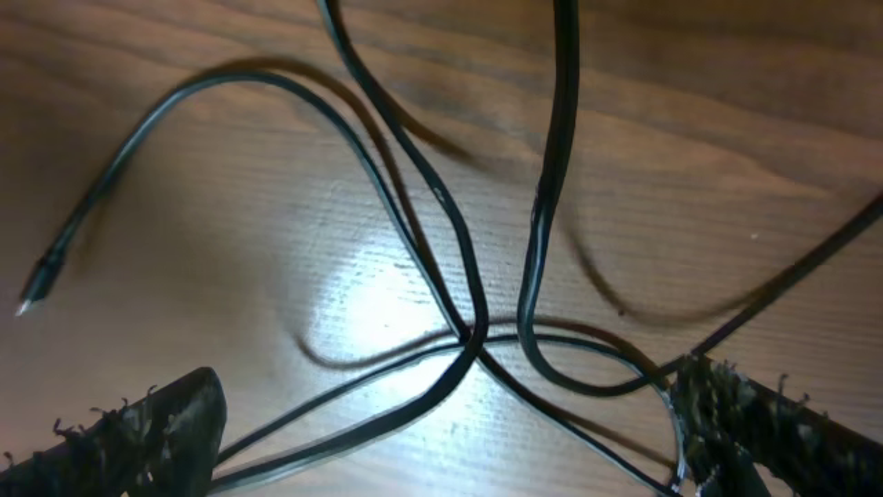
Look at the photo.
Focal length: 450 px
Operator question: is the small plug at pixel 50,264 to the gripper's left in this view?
Yes.
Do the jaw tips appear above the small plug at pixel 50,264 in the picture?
No.
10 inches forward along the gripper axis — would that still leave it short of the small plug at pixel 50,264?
No.
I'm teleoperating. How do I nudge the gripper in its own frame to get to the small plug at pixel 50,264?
7.3 inches left / 1.0 inches down / 4.5 inches forward.
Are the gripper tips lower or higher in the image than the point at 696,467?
Higher.
